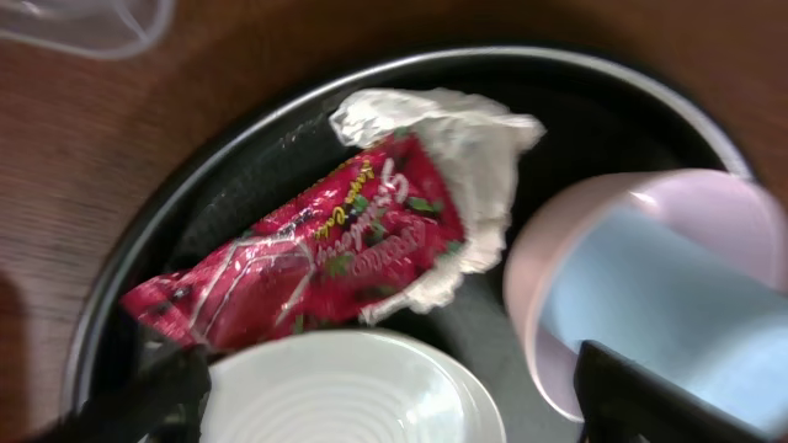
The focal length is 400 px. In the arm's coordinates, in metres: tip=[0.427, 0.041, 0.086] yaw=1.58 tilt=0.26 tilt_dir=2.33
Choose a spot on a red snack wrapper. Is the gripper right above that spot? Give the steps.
Red snack wrapper: pixel (342, 246)
Spot straight below the gripper: (361, 261)
Error right in the picture ≈ -0.007 m
Error up in the picture ≈ 0.005 m
Picture right, in the arm's axes = (cos(yaw), sin(yaw)) = (cos(1.58), sin(1.58)) = (-0.009, 1.000)
Picture up, in the arm's axes = (-sin(yaw), cos(yaw)) = (-1.000, -0.009)
Move = error right × picture right + error up × picture up = -0.007 × (-0.009, 1.000) + 0.005 × (-1.000, -0.009) = (-0.005, -0.007) m
Target = tip + move = (0.427, 0.041) + (-0.005, -0.007) = (0.422, 0.034) m
Distance to move = √((-0.005)² + (-0.007)²) = 0.009 m
Lined up (within 0.02 m)? 0.009 < 0.02, so yes
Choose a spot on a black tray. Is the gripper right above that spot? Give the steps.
Black tray: pixel (624, 127)
Spot straight below the gripper: (361, 261)
Error right in the picture ≈ 0.127 m
Error up in the picture ≈ 0.052 m
Picture right, in the arm's axes = (cos(yaw), sin(yaw)) = (cos(1.58), sin(1.58)) = (-0.009, 1.000)
Picture up, in the arm's axes = (-sin(yaw), cos(yaw)) = (-1.000, -0.009)
Move = error right × picture right + error up × picture up = 0.127 × (-0.009, 1.000) + 0.052 × (-1.000, -0.009) = (-0.053, 0.127) m
Target = tip + move = (0.427, 0.041) + (-0.053, 0.127) = (0.374, 0.168) m
Distance to move = √((-0.053)² + 0.127²) = 0.138 m
Lined up (within 0.02 m)? 0.138 ≥ 0.02, so no
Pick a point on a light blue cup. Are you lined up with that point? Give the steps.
Light blue cup: pixel (649, 297)
Spot straight below the gripper: (361, 261)
Error right in the picture ≈ 0.098 m
Error up in the picture ≈ -0.005 m
Picture right, in the arm's axes = (cos(yaw), sin(yaw)) = (cos(1.58), sin(1.58)) = (-0.009, 1.000)
Picture up, in the arm's axes = (-sin(yaw), cos(yaw)) = (-1.000, -0.009)
Move = error right × picture right + error up × picture up = 0.098 × (-0.009, 1.000) + (-0.005) × (-1.000, -0.009) = (0.004, 0.098) m
Target = tip + move = (0.427, 0.041) + (0.004, 0.098) = (0.431, 0.139) m
Distance to move = √(0.004² + 0.098²) = 0.098 m
Lined up (within 0.02 m)? 0.098 ≥ 0.02, so no
